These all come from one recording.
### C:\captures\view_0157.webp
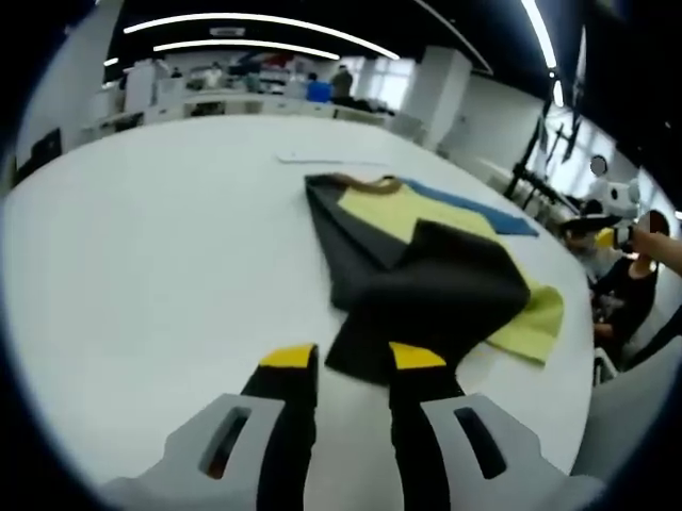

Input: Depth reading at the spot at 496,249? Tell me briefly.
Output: 5.3 in or so.
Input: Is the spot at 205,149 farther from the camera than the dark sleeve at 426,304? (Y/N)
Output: Y
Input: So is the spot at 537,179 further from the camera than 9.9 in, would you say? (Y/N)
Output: Y
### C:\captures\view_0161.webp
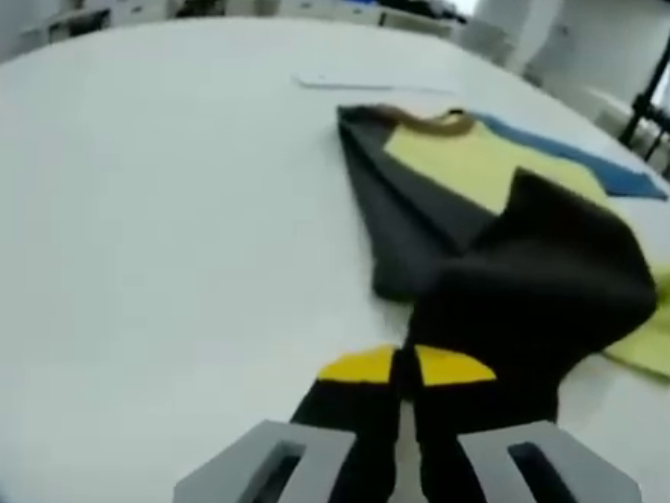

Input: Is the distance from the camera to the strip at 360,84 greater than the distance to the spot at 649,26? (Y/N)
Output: N
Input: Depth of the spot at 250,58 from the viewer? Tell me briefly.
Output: It's roughly 16.1 in from the lens.
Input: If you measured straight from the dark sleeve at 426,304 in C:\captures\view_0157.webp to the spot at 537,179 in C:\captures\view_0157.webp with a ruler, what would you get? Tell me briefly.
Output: It comes to 35.6 in.
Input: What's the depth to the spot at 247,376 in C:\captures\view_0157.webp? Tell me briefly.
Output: It's 4.0 in away.
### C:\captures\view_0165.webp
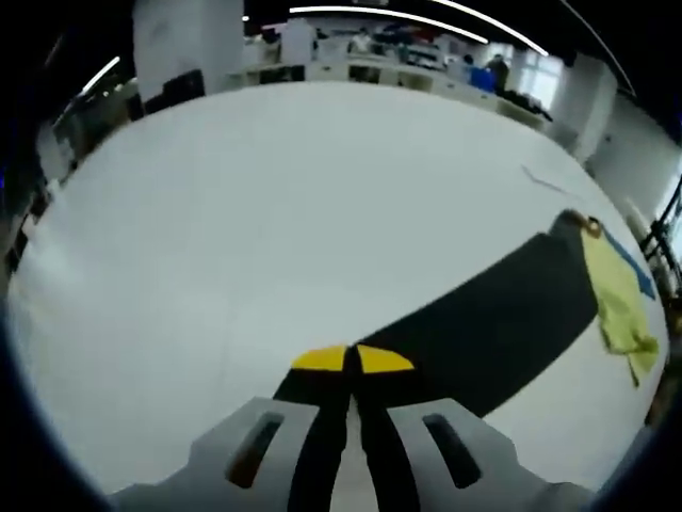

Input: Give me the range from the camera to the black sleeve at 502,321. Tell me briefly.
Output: 5.6 in.
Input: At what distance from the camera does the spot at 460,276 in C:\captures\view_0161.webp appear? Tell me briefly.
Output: The camera is 4.4 in from the spot at 460,276 in C:\captures\view_0161.webp.
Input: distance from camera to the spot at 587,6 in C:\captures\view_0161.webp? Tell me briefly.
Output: About 95.4 in from the camera.
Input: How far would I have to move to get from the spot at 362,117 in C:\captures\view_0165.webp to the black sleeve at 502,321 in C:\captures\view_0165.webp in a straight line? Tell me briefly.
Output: Somewhere around 16.0 in.
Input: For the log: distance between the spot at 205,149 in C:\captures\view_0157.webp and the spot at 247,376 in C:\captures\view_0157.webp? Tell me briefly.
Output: ~16.6 in
